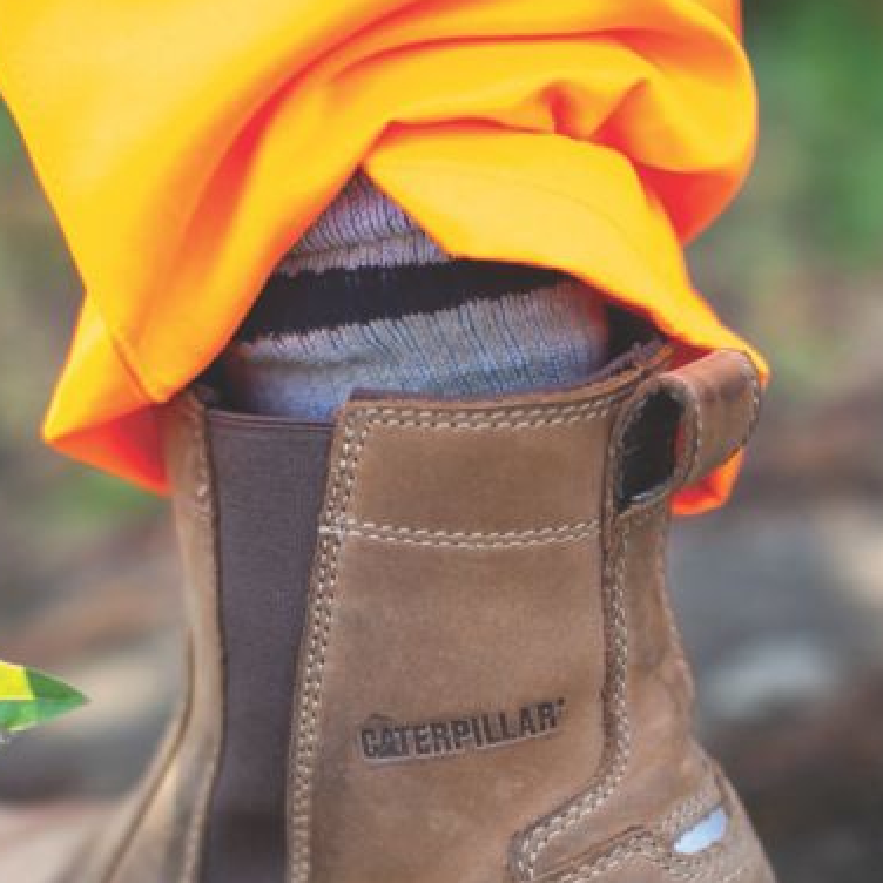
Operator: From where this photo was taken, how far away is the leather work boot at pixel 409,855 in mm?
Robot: 656 mm
